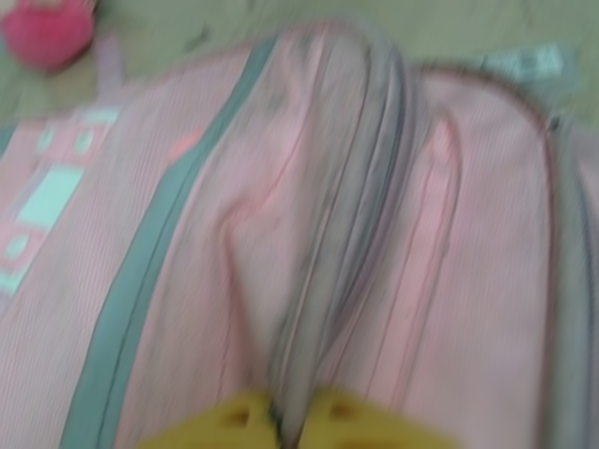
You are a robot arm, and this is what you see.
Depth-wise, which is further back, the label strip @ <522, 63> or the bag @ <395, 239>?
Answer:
label strip
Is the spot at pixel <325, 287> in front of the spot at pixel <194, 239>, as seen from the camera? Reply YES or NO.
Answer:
YES
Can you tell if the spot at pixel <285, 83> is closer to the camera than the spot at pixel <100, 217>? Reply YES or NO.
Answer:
YES
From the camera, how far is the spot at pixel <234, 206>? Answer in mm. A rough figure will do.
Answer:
118
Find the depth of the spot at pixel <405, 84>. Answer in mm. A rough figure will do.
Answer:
111
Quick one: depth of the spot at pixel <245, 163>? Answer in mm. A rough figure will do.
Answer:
123
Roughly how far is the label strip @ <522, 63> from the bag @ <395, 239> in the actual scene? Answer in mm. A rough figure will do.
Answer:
298
